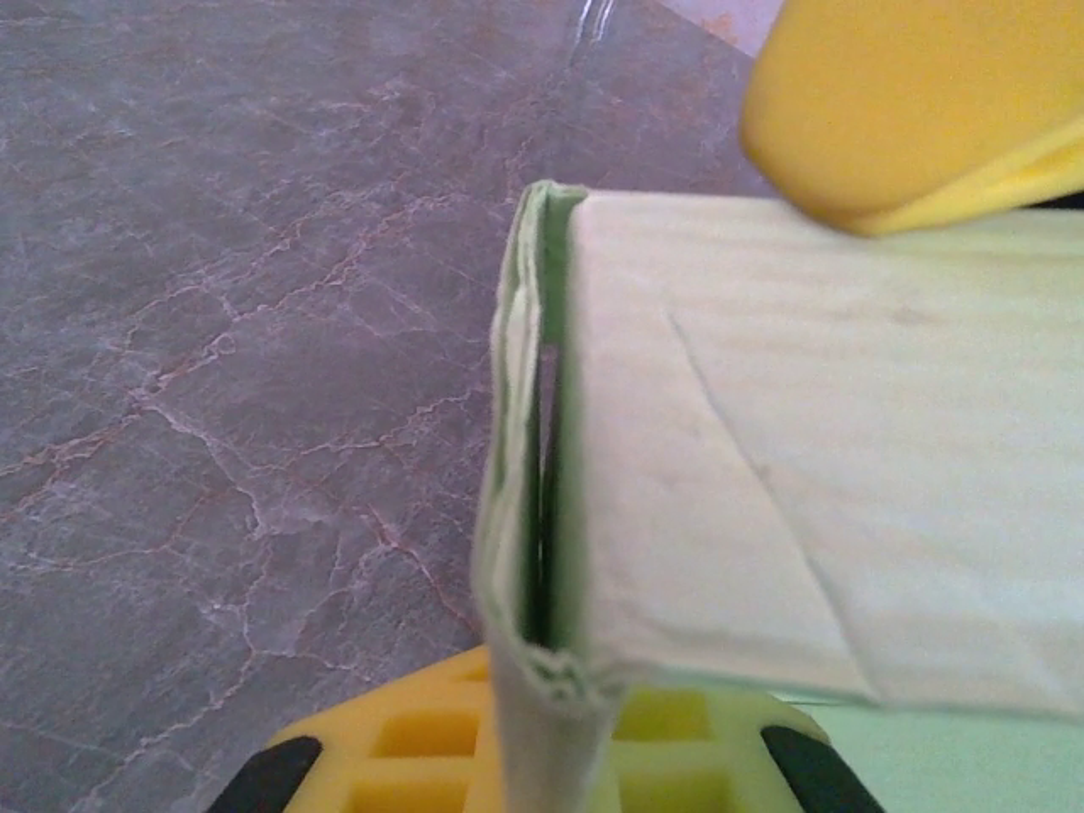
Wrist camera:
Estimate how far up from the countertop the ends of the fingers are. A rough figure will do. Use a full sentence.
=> To bring its tips level with the countertop, the hand must descend 3 cm.
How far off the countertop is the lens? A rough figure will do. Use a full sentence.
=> The camera is 12 cm above the countertop.
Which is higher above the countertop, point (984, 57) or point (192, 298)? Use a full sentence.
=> The one that's higher is point (984, 57).
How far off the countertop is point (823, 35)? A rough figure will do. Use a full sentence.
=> Relative to the countertop, the height of point (823, 35) is 11 cm.
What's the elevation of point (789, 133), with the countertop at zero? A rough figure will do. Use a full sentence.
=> Point (789, 133) is 11 cm above the countertop.
